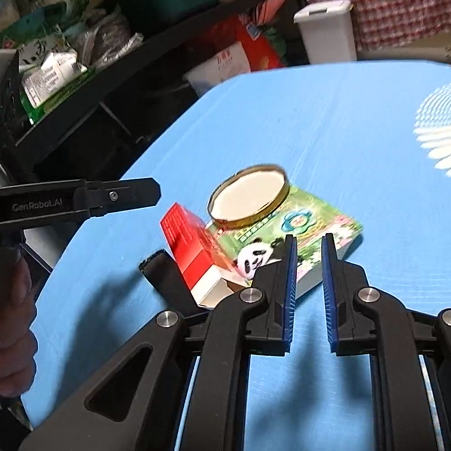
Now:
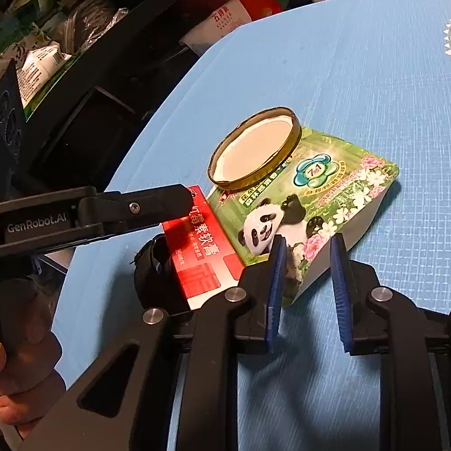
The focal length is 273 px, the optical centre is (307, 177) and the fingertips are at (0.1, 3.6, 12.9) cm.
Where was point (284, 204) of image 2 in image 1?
[273, 243]
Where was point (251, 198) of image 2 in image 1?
[245, 236]
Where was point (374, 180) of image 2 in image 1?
[344, 233]
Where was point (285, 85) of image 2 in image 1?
[277, 144]
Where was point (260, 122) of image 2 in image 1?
[254, 173]
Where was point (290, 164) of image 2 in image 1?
[278, 213]
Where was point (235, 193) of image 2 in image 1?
[231, 230]
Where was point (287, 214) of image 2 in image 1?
[275, 251]
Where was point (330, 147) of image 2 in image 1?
[312, 204]
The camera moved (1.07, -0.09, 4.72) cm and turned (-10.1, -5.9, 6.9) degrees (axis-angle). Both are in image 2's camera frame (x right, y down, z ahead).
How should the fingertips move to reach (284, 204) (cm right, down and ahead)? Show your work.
In image 1: (273, 243)
Lens distortion: too large to triangulate
Estimated depth ≈ 14.9 cm
Right of the camera = (x − centre x) × depth ÷ focal length = (284 − 307) × 14.9 ÷ 273 = -1.3 cm
Down from the camera = (y − centre y) × depth ÷ focal length = (204 − 177) × 14.9 ÷ 273 = 1.5 cm
Offset = (right, down, depth) − fingertips = (-1.3, 1.5, 14.9) − (0.1, 3.6, 12.9) = (-1.4, -2.1, 2.0) cm
Between the fingers? no
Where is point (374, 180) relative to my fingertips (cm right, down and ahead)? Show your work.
In image 1: (344, 233)
Lens distortion: small
With the camera's turn undone = (344, 233) rotated by (10.1, 5.9, -6.9) degrees = (376, 178)
Disparity in x = 376 − 374 = 2 px, too small to triangulate
Estimated depth ≈ 13.7 cm
Right of the camera = (x − centre x) × depth ÷ focal length = (374 − 307) × 13.7 ÷ 273 = 3.4 cm
Down from the camera = (y − centre y) × depth ÷ focal length = (180 − 177) × 13.7 ÷ 273 = 0.2 cm
Offset = (right, down, depth) − fingertips = (3.4, 0.2, 13.7) − (0.1, 3.6, 12.9) = (3.3, -3.4, 0.8) cm
Between the fingers? no
